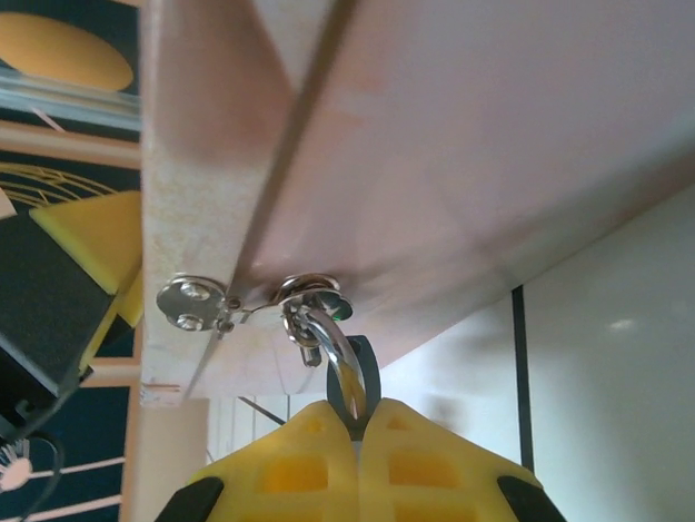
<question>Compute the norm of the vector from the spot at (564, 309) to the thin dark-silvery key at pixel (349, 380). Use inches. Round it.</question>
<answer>2 inches.</answer>
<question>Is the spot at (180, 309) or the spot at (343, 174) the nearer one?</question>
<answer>The spot at (343, 174).</answer>
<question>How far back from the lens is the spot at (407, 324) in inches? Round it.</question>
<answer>5 inches.</answer>
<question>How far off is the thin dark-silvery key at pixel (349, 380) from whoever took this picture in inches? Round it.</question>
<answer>4 inches.</answer>
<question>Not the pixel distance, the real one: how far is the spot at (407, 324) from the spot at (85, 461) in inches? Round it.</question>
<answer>27 inches.</answer>
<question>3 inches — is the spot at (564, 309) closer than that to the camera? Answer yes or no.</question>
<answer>No.</answer>
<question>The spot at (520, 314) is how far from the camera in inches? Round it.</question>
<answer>4 inches.</answer>
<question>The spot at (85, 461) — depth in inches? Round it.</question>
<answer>25 inches.</answer>
